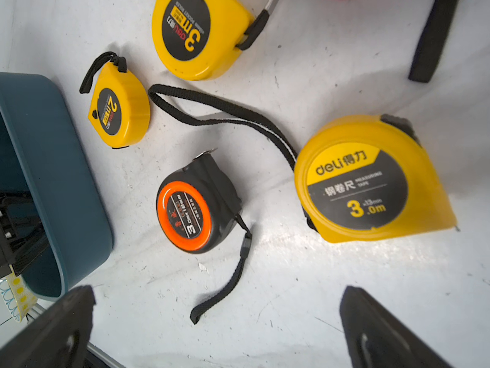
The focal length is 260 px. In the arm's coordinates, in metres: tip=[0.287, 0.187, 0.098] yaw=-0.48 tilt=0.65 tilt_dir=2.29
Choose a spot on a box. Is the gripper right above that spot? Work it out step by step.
Box: at (44, 146)
Going straight down, the gripper lands at: (297, 212)
Offset right in the picture ~ -0.242 m
Offset up in the picture ~ 0.016 m
Picture right, in the arm's axes = (cos(yaw), sin(yaw)) = (cos(-0.48), sin(-0.48)) = (0.887, -0.462)
Picture up, in the arm's axes = (-sin(yaw), cos(yaw)) = (0.462, 0.887)
Move = offset right * picture right + offset up * picture up = -0.242 * (0.887, -0.462) + 0.016 * (0.462, 0.887) = (-0.207, 0.126) m
Target = tip + move = (0.287, 0.187) + (-0.207, 0.126) = (0.080, 0.313) m
Distance to move = sqrt((-0.207)**2 + 0.126**2) = 0.242 m
Lined up (within 0.02 m)? 0.242 >= 0.02, so no
